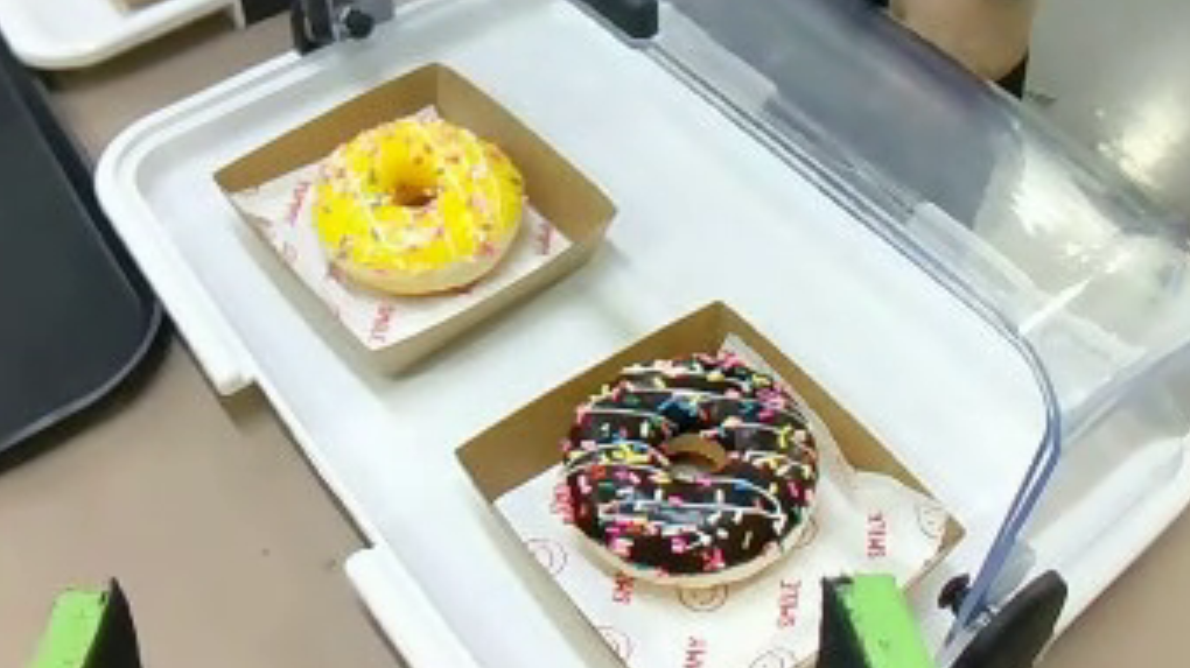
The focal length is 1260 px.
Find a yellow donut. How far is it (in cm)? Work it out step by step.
Pixel: (421, 201)
Endpoints: (313, 206), (523, 206)
Size in the image = 523 - 313 = 210 px
Real size ~ 9.3 cm
Depth = focal length * real size / size in the image = 1260 * 9.3 / 210 = 55.8 cm
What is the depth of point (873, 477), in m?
0.454
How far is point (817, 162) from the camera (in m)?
0.365
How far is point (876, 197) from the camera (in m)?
0.354
